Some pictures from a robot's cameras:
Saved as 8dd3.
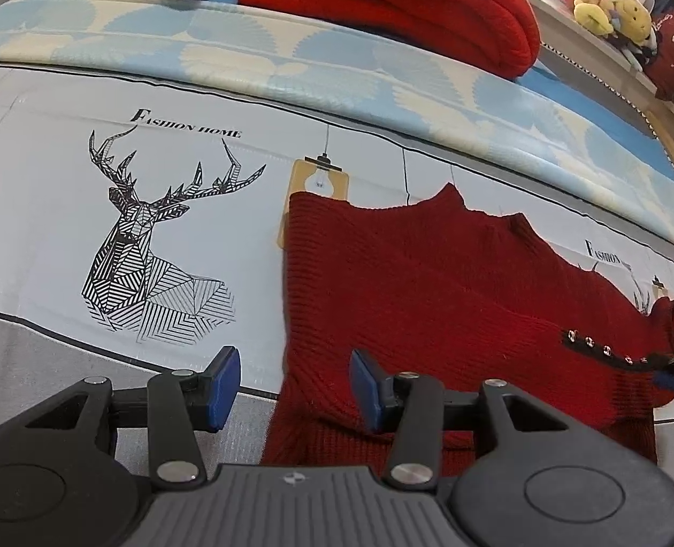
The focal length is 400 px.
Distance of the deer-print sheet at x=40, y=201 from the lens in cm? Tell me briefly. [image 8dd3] It's about 28.0 cm away.
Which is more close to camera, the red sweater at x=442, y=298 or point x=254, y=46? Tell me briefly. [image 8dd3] the red sweater at x=442, y=298
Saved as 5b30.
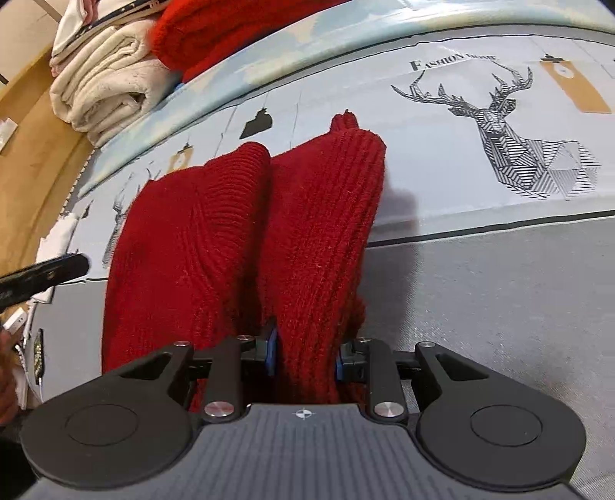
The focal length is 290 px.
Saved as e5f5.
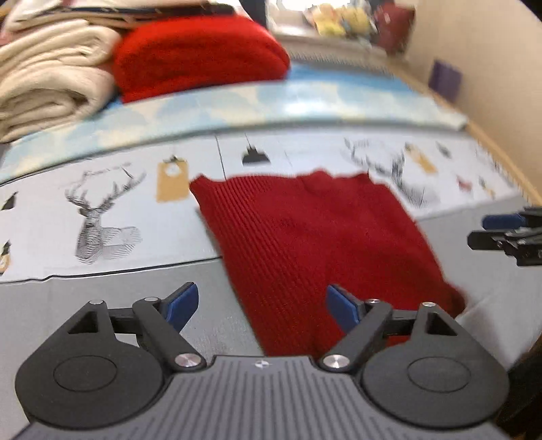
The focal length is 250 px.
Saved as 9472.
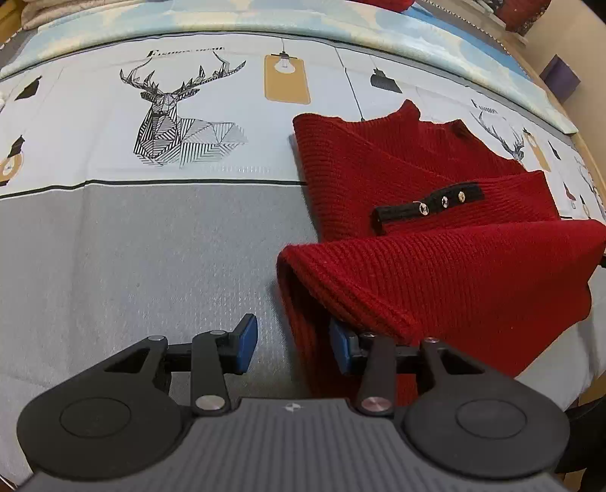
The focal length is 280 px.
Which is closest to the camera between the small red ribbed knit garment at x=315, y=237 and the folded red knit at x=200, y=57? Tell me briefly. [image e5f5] the small red ribbed knit garment
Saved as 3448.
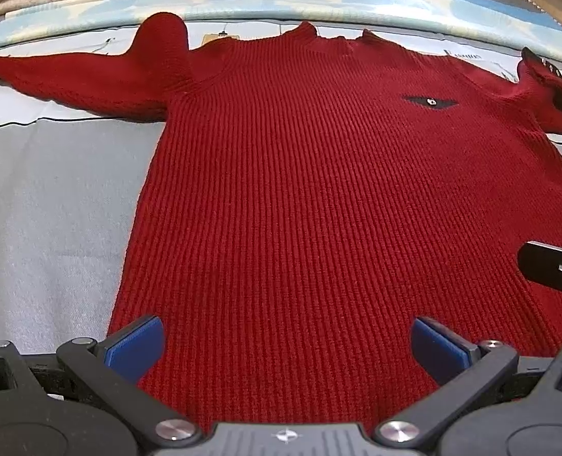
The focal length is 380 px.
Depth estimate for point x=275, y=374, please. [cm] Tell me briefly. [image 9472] Approximately 20.3 cm.
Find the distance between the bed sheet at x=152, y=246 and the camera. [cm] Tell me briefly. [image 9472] 21.7 cm or so.
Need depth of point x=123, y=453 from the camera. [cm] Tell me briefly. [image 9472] Somewhere near 3.8 cm.
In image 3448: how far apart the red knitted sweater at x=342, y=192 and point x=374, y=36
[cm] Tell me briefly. They're about 35.8 cm apart.
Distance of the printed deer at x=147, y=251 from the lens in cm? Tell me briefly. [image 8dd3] About 29.4 cm from the camera.
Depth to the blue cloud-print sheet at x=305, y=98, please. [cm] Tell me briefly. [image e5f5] About 69.7 cm.
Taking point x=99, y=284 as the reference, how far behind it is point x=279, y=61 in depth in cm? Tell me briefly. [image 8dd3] Close to 21.4 cm.
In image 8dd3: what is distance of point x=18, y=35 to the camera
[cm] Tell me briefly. That's 36.9 cm.
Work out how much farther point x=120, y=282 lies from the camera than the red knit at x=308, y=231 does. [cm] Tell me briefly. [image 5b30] 7.2 cm, approximately.
